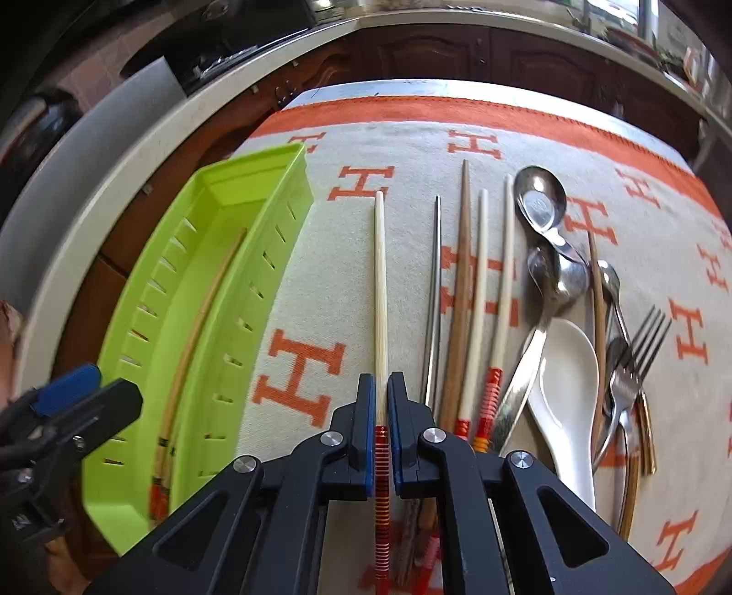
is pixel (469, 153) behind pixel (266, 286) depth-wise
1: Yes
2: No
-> 1: Yes
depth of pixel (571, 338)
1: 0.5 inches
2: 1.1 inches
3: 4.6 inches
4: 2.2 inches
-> 3: 4.6 inches
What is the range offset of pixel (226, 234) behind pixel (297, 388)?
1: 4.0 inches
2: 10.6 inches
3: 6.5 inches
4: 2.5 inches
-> 4: 2.5 inches
